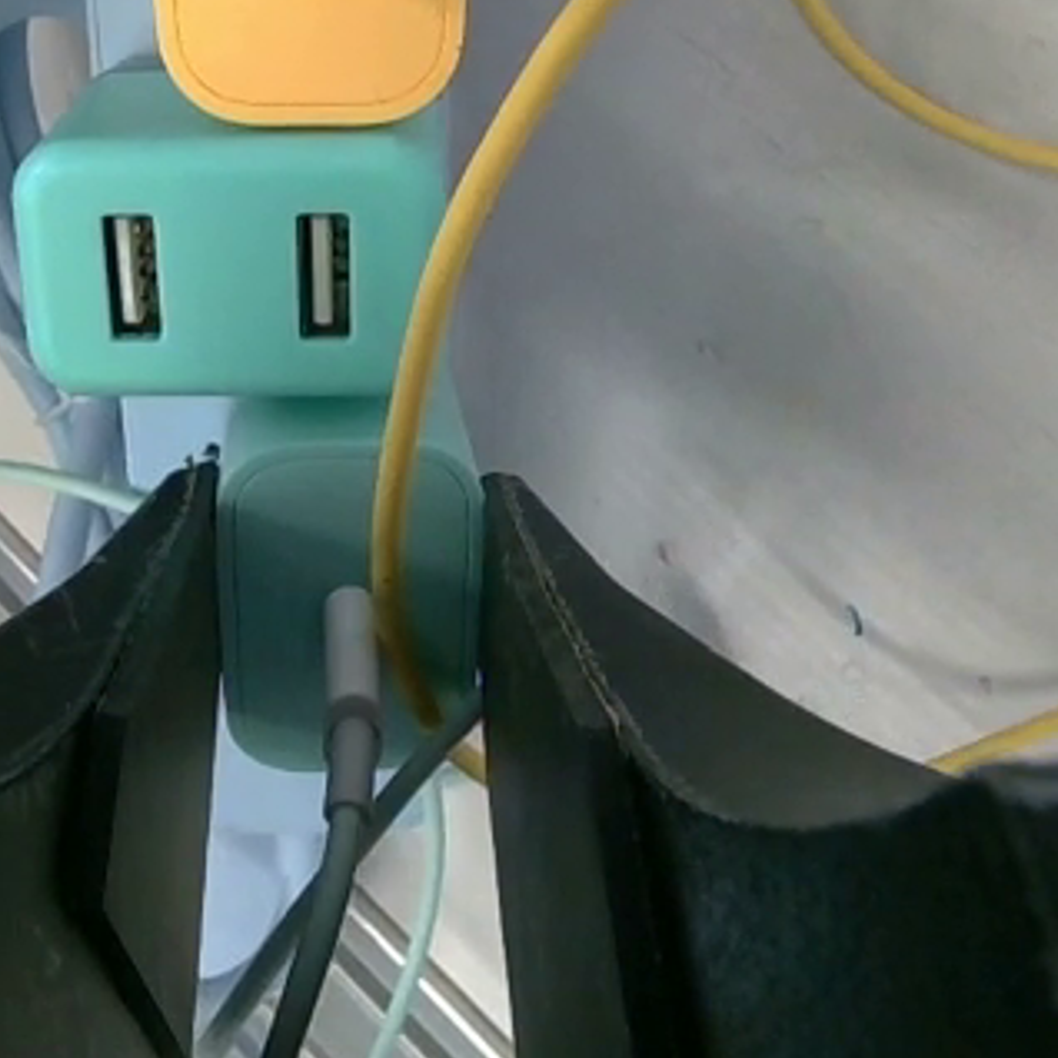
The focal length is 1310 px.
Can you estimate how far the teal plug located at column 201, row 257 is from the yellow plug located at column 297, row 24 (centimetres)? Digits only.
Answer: 2.3
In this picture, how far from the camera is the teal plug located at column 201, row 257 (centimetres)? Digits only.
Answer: 12.1
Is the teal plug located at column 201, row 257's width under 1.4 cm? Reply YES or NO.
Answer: NO
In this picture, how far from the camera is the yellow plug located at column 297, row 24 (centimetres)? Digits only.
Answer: 11.5
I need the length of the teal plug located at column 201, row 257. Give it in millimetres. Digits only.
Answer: 38
